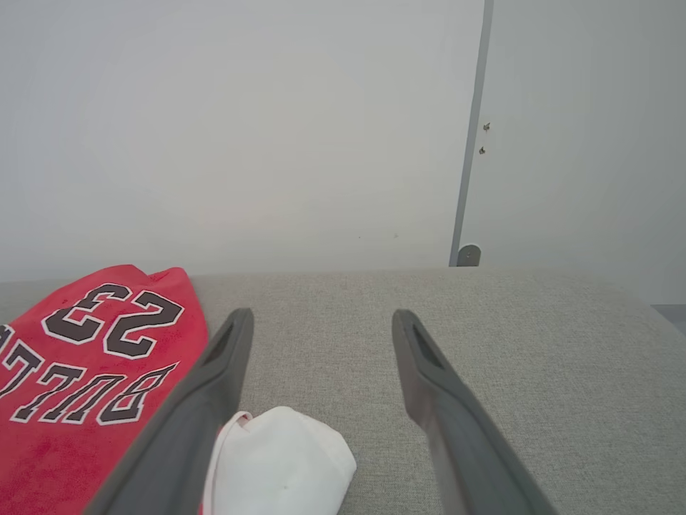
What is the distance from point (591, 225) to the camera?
67.9 centimetres

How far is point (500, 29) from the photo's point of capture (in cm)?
53.2

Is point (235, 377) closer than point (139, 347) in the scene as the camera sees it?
Yes

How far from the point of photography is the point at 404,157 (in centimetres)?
56.7

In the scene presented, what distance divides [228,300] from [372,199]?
310mm

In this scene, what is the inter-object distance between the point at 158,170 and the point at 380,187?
365 millimetres

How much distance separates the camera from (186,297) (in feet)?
1.166

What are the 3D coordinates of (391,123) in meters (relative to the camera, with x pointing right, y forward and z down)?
(0.071, 0.544, -0.198)

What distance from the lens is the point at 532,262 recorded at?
0.719 m

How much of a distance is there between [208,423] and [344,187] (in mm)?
539

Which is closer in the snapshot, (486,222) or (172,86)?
(172,86)

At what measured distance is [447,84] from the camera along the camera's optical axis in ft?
1.704

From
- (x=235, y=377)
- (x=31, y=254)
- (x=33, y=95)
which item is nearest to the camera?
(x=235, y=377)

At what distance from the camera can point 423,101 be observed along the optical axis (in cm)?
53.1

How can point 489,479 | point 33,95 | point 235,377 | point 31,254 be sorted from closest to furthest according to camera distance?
point 489,479 < point 235,377 < point 33,95 < point 31,254

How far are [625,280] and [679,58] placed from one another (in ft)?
1.291

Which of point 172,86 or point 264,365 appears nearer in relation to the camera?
point 264,365

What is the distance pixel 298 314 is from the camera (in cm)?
36.1

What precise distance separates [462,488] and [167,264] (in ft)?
2.268

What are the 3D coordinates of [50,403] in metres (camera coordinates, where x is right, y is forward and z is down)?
(-0.215, 0.233, 0.106)

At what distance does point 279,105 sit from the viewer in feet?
1.734

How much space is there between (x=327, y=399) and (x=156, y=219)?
503 millimetres

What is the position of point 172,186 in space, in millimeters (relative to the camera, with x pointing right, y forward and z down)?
(-286, 583, -120)
